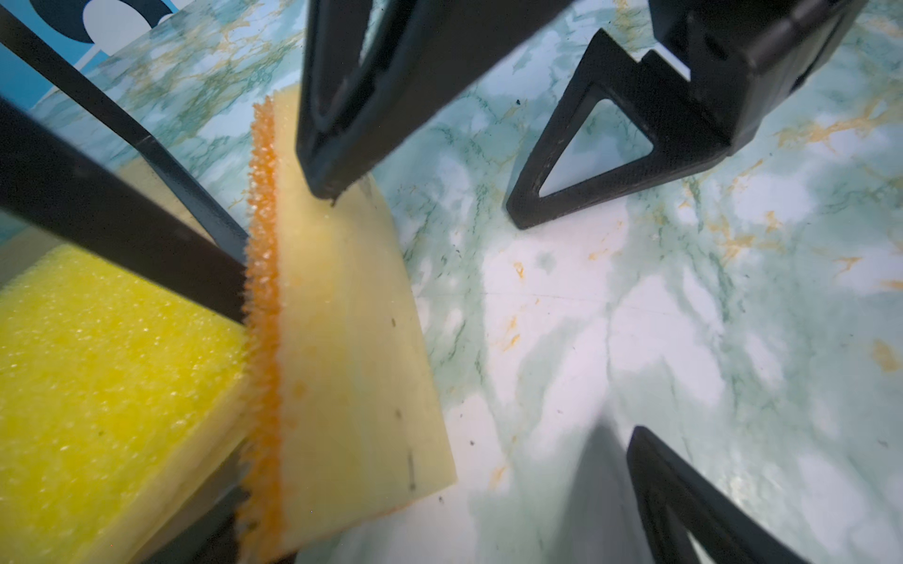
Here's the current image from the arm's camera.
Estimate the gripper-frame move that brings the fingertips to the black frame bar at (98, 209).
0.062 m left, 0.071 m up, 0.009 m back
